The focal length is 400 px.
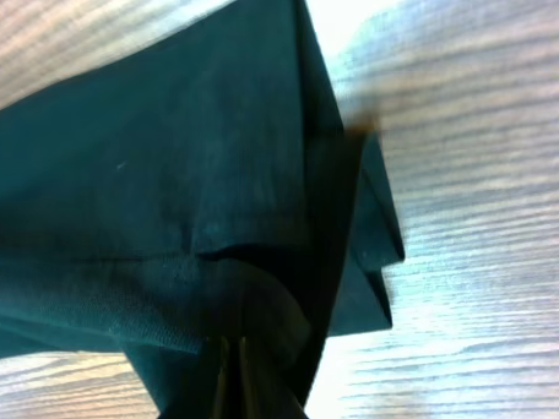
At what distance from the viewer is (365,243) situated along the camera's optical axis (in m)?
0.221

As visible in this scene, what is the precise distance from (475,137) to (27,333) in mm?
334

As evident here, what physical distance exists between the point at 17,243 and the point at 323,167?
216 mm

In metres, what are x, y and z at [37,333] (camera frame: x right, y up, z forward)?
(-0.190, -0.098, 0.291)

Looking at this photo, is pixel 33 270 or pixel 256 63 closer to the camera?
pixel 256 63

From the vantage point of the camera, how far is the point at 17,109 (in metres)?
0.223

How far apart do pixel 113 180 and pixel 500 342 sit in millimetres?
243

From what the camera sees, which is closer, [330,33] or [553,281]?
[330,33]

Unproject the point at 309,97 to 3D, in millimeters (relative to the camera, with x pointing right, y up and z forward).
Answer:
(14, 55, 198)

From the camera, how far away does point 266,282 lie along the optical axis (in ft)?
0.738

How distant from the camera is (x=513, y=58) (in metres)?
0.180

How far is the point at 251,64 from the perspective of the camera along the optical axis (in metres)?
0.193

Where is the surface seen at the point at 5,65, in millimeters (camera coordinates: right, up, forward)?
(-161, 85, 216)

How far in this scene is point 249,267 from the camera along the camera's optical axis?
227mm

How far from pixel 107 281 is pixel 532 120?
0.807ft

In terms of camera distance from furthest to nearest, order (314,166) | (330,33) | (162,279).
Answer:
(162,279) → (314,166) → (330,33)

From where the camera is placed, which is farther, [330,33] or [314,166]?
[314,166]

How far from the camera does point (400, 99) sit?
193 mm

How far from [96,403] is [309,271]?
0.251 metres

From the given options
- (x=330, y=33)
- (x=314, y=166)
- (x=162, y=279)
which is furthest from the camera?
(x=162, y=279)

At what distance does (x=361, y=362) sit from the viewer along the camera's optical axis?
26.1cm

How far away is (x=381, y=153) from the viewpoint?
0.204 metres

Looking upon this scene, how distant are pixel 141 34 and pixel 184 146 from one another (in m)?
0.061
